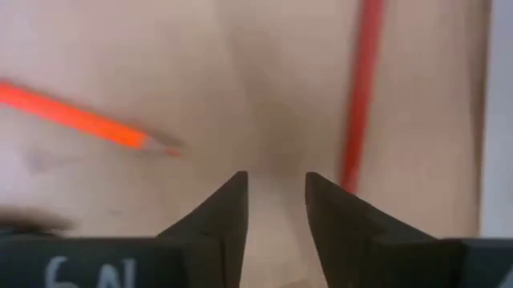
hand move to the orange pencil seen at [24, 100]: 9.7 cm to the left, 3.7 cm up and 0.0 cm back.
